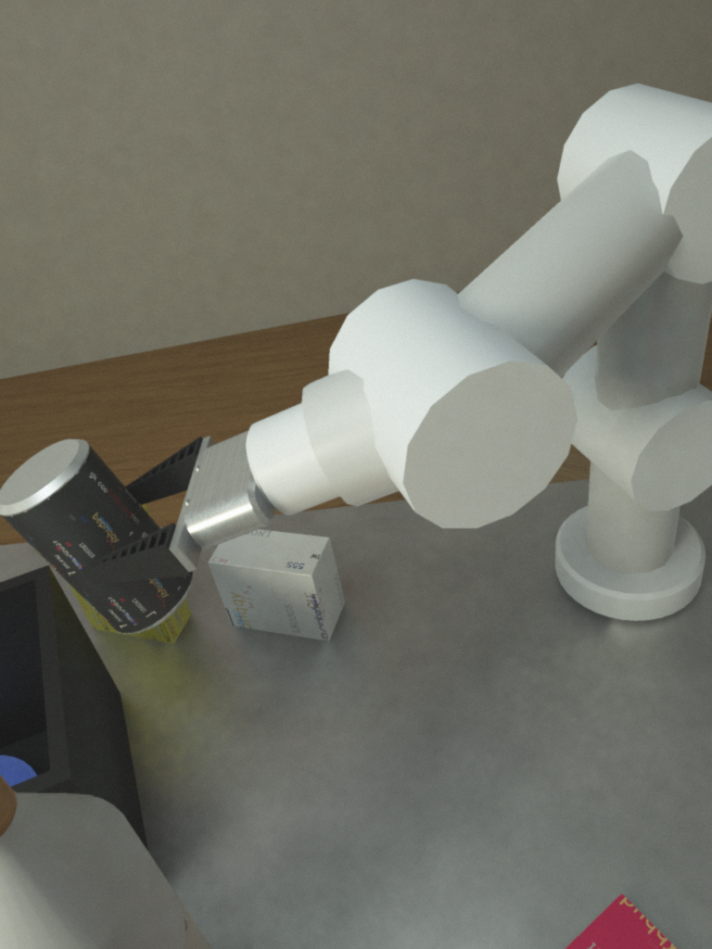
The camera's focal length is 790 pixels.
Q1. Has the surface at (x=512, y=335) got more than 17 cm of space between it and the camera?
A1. yep

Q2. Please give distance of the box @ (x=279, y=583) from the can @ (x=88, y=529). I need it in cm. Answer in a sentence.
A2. The segment joining the box @ (x=279, y=583) and the can @ (x=88, y=529) has a length of 25.6 cm.

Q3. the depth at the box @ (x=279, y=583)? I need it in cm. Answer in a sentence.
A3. In camera coordinates, the box @ (x=279, y=583) has a depth of 69.9 cm.

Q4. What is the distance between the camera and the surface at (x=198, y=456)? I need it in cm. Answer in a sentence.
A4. Seen from the camera, the surface at (x=198, y=456) lies at a depth of 50.9 cm.

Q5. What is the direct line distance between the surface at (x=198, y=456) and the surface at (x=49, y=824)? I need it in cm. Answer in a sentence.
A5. Going straight from the surface at (x=198, y=456) to the surface at (x=49, y=824) covers 24.2 cm.

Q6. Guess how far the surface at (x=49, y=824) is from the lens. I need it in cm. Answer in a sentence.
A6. Along the camera's viewing axis, the surface at (x=49, y=824) is 32.9 cm out.

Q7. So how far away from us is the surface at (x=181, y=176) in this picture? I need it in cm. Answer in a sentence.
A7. From the lens, the surface at (x=181, y=176) is about 263.7 cm away.

